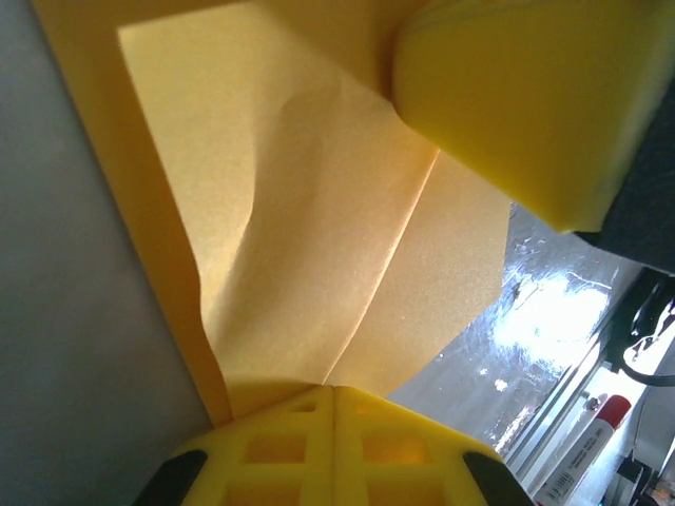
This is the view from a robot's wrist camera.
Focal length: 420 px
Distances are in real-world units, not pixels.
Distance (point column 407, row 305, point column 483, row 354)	6 cm
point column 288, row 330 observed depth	8 cm
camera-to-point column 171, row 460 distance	6 cm
